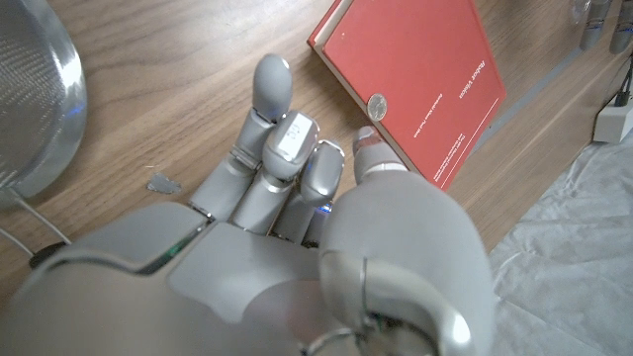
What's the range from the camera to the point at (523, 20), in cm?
32.9 cm

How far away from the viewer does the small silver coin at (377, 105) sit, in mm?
208 mm

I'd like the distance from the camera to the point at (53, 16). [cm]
12.0 cm

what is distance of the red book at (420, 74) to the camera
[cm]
22.4 cm

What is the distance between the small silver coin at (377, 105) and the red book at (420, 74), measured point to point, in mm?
61 mm

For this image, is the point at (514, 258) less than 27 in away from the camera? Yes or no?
yes

